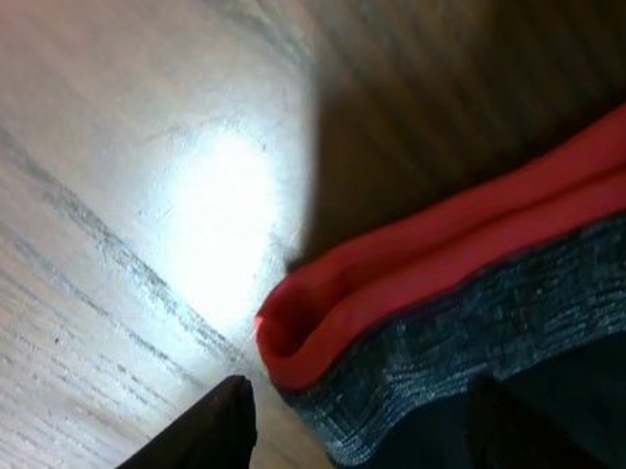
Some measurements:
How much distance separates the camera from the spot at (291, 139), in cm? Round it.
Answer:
10
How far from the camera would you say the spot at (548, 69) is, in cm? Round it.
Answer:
9
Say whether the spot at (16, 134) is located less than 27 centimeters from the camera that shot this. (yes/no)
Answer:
Yes
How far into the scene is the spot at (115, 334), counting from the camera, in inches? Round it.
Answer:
5
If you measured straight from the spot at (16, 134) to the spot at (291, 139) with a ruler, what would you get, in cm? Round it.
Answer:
6
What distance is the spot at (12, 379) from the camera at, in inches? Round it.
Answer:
6
